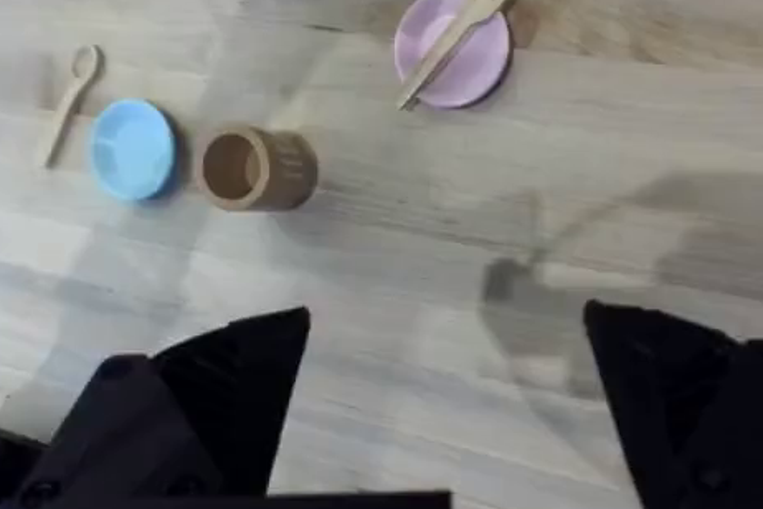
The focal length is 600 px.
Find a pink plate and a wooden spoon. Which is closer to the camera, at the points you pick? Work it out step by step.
Pink plate: pixel (474, 65), depth ~ 40.6 cm
Wooden spoon: pixel (71, 99), depth ~ 48.9 cm
Compare the depths: 40.6 < 48.9
Closer: pink plate
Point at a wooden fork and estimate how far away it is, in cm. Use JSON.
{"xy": [454, 38], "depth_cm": 39.7}
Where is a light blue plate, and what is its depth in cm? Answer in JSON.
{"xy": [132, 147], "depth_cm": 47.9}
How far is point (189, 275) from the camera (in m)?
0.478
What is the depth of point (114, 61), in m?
0.482
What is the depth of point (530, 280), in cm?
41.4
